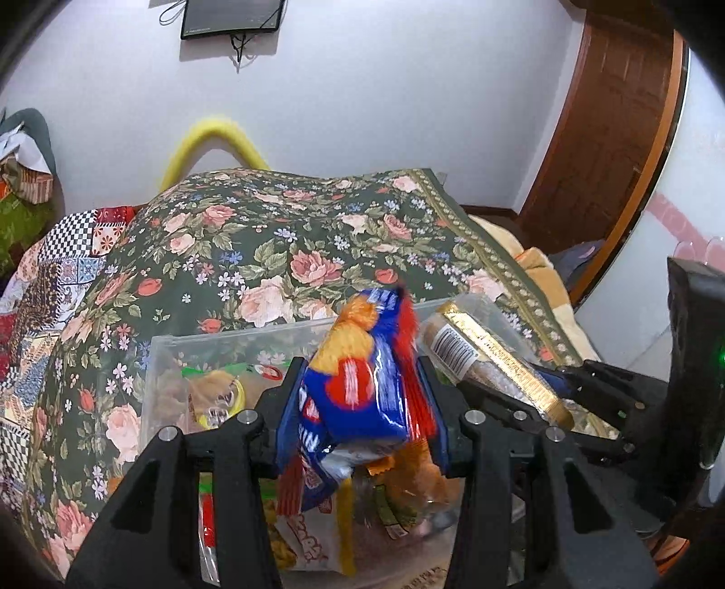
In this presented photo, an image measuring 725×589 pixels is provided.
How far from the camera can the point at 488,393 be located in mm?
129

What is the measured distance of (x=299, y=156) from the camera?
119.5 cm

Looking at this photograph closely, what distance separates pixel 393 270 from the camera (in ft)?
1.052

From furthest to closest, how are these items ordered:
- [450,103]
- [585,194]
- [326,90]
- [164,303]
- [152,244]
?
[585,194], [450,103], [326,90], [152,244], [164,303]

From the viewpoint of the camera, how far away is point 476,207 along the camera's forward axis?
6.223ft

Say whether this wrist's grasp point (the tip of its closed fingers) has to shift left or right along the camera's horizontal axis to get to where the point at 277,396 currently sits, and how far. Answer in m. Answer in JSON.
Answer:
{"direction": "left", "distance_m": 0.029}

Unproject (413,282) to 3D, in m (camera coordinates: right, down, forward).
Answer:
(0.058, -0.012, 0.313)

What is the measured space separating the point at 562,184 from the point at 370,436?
219.7 centimetres

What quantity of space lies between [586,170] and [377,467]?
211.9 cm

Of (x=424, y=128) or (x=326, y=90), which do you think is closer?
(x=326, y=90)

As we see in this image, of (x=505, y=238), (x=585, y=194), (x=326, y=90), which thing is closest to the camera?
(x=505, y=238)

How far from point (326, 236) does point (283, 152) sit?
3.408 feet

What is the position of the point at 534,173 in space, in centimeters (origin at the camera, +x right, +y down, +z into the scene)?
(134.7, -94.0, 174.4)

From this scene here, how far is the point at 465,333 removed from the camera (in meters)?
0.158

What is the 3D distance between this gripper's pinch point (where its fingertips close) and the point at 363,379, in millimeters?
42

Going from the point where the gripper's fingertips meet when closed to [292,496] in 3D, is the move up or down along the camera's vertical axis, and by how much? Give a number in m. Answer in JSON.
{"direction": "down", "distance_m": 0.043}

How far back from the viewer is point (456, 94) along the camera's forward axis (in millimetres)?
1186

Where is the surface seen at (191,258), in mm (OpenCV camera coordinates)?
(-184, -37, 258)

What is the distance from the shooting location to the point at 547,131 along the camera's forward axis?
58.91 inches

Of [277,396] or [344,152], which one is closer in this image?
[277,396]

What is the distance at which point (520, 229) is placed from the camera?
1943 millimetres

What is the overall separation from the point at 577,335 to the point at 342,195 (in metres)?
0.474

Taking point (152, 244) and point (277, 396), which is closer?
point (277, 396)

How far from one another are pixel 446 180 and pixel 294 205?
1467 millimetres

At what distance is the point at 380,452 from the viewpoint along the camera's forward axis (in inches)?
3.74

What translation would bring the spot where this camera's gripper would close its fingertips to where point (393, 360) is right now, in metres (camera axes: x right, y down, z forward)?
(0.011, -0.010, -0.032)

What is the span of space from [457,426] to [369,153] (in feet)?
4.807
